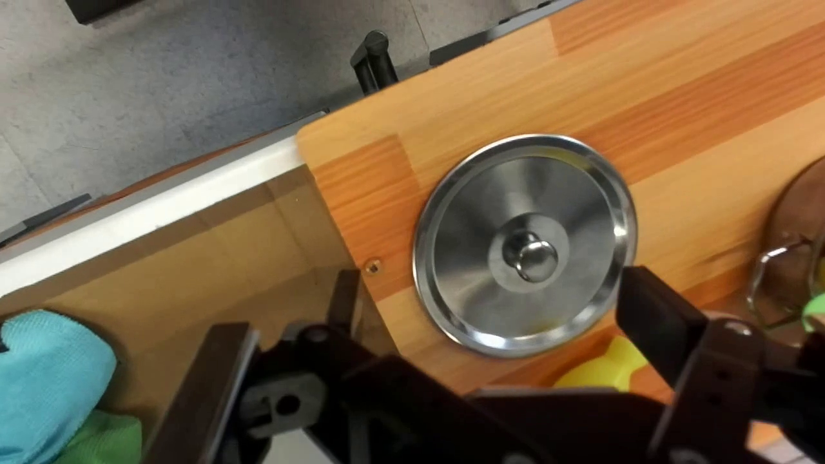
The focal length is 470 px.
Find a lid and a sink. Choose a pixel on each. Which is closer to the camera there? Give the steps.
Lid: at (476, 270), depth ≈ 20.0 cm
Sink: at (232, 258), depth ≈ 28.2 cm
Comparison: 20.0 < 28.2
Closer to the camera: lid
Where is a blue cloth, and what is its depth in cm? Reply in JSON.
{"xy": [51, 373], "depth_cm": 25.0}
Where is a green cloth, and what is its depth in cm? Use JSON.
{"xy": [107, 434], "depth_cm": 26.8}
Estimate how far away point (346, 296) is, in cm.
13.8
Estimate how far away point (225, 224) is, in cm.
27.3
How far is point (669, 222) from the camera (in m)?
0.218
